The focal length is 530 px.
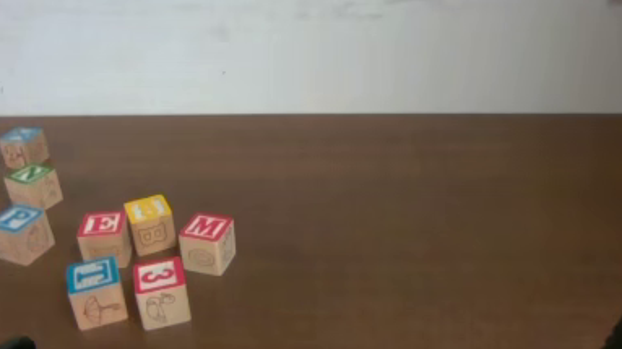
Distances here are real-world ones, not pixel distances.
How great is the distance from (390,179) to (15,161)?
361 mm

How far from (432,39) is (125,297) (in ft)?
1.38

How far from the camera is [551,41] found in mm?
592

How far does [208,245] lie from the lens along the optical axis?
0.36 m

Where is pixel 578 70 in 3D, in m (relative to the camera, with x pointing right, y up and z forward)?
(0.308, 0.119, 0.611)

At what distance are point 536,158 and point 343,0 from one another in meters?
0.26

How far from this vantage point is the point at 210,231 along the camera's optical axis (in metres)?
0.37

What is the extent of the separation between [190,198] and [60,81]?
26.3 cm

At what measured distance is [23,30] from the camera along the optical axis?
571mm

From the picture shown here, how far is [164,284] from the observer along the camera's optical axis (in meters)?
0.32

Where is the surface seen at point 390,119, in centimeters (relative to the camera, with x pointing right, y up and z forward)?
(9.2, 6.4, 61.5)

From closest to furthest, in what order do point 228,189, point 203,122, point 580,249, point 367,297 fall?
point 367,297 < point 580,249 < point 228,189 < point 203,122

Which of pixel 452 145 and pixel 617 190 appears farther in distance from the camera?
pixel 452 145

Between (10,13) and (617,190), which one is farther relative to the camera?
(10,13)

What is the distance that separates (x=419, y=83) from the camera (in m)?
0.61

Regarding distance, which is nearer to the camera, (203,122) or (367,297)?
(367,297)

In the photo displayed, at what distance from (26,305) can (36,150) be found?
8.40 inches

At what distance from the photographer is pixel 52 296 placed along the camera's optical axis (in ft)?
1.17

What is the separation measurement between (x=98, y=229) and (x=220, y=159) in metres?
0.17

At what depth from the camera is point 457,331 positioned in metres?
0.33

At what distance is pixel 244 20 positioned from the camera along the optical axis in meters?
0.57

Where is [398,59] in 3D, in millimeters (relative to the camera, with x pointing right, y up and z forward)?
(98, 130, 598)

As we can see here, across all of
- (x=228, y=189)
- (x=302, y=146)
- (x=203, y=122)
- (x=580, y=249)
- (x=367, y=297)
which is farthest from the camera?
(x=203, y=122)
